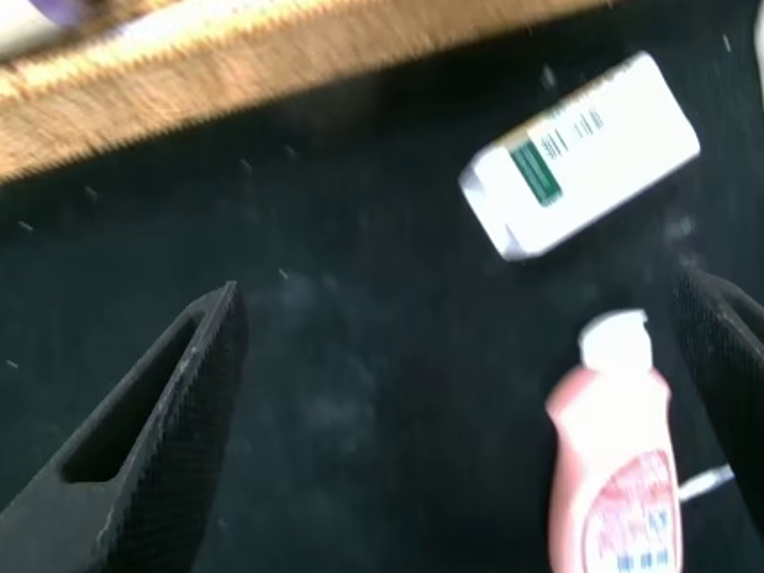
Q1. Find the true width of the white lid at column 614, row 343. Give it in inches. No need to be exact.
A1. It measures about 1 inch.

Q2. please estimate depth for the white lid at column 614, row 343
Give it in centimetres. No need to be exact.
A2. Estimated at 24 centimetres.

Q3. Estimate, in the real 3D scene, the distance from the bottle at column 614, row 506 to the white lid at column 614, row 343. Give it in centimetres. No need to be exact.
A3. About 6 centimetres, straight-line.

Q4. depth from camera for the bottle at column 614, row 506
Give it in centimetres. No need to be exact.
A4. It's 23 centimetres away.

